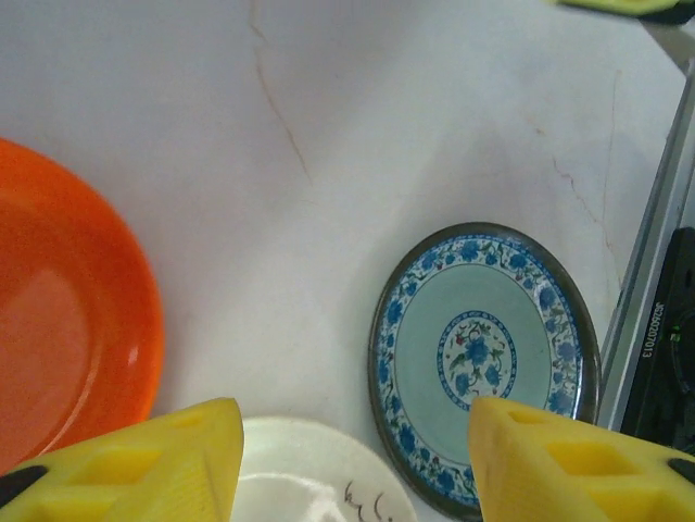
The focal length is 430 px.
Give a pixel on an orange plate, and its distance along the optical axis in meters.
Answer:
[65, 315], 0.157 meters

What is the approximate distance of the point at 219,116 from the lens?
0.656 ft

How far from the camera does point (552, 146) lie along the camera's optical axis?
292 millimetres

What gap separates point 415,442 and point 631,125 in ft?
1.00

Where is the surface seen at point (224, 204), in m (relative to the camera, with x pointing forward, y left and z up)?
(0.194, 0.056, 0.025)

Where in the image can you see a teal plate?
(483, 359)

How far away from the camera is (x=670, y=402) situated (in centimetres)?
27.9

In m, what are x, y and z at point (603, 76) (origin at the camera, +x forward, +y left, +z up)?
(0.332, -0.200, 0.144)

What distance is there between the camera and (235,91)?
0.20 meters

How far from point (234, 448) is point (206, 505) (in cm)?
1.5

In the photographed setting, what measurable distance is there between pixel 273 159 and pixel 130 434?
0.15 meters

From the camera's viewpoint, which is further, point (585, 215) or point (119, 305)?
point (585, 215)

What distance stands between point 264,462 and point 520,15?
1.081 feet

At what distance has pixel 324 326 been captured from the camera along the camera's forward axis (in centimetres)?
20.3

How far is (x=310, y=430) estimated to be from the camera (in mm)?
188

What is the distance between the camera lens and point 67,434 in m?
0.15

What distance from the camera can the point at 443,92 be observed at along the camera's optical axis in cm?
26.0

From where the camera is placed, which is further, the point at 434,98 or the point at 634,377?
the point at 634,377

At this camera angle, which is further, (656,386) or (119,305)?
(656,386)
